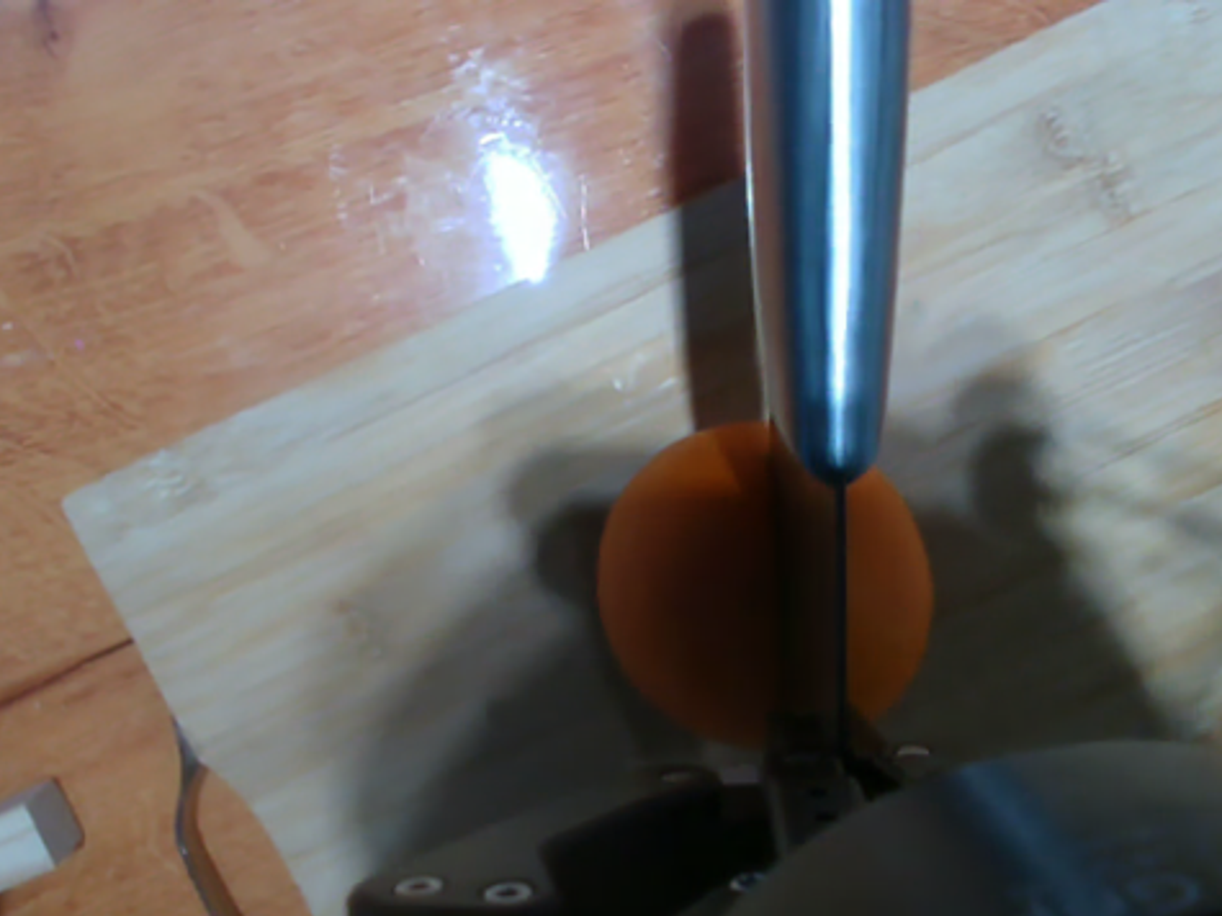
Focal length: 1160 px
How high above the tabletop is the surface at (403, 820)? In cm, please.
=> 1.7
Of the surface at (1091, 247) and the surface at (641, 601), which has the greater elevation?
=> surface at (641, 601)
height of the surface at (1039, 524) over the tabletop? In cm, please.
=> 1.7
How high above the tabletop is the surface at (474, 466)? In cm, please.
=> 1.7
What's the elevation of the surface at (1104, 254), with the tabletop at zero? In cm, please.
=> 1.8
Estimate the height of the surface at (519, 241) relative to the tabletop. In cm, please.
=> 0.0
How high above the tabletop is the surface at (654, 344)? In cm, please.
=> 1.7
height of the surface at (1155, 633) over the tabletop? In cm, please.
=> 1.7
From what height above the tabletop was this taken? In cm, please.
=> 32.3
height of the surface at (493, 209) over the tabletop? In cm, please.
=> 0.0
